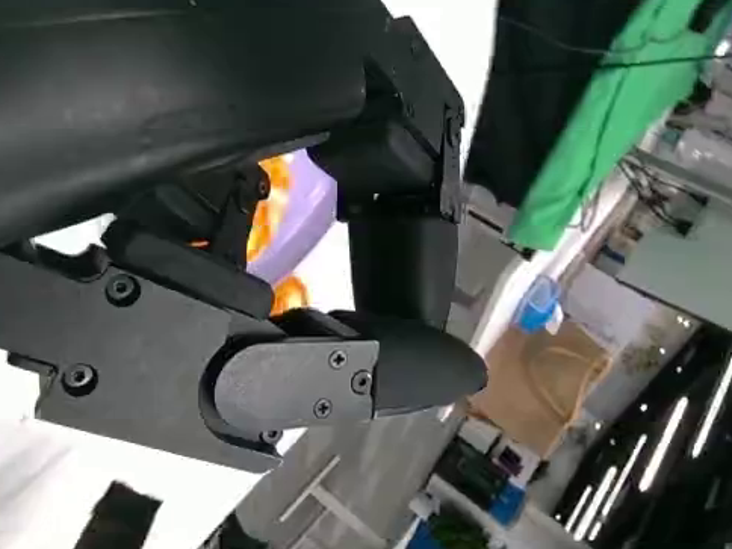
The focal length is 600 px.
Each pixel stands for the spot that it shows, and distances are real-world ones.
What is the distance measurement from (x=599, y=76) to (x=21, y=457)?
2.283 feet

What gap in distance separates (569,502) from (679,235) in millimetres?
4862

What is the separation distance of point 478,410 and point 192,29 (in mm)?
1361

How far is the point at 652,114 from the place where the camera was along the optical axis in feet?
3.468

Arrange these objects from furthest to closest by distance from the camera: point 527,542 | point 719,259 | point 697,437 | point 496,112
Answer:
point 527,542
point 697,437
point 719,259
point 496,112

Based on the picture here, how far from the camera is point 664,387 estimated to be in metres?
5.033

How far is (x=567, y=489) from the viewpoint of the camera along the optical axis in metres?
5.504

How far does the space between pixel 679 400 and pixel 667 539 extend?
1.072 m

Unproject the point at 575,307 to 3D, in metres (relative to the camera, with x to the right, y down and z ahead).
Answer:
(1.949, 0.310, 5.514)

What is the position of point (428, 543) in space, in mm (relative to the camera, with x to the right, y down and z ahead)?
(580, 2498, 5472)

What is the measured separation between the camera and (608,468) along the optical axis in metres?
5.186

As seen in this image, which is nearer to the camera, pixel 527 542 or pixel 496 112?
pixel 496 112

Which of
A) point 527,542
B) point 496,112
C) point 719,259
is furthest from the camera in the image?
point 527,542

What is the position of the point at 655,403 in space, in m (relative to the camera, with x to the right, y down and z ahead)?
(2.503, 1.116, 5.082)

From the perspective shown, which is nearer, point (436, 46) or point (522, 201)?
point (436, 46)

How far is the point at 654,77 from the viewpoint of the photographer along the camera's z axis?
2.868 ft

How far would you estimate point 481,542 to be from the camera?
5.405 meters

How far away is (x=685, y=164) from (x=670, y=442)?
13.211ft

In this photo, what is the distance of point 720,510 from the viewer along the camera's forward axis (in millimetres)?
3939

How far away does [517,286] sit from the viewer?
1.171 metres

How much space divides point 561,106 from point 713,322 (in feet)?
1.920

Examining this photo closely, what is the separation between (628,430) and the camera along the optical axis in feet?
17.208

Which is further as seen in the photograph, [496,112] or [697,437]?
[697,437]
